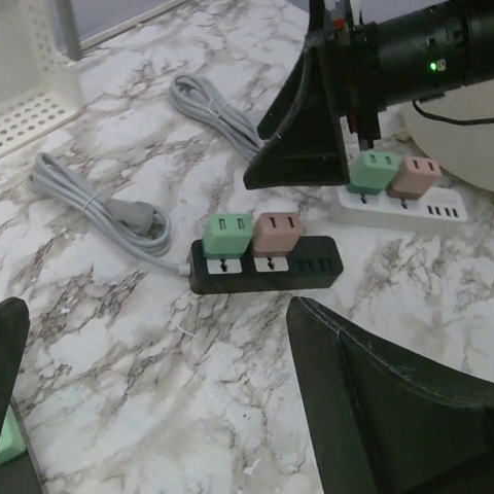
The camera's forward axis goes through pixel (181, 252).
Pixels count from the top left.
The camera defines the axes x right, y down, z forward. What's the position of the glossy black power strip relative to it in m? (0.135, 0.019, 0.458)
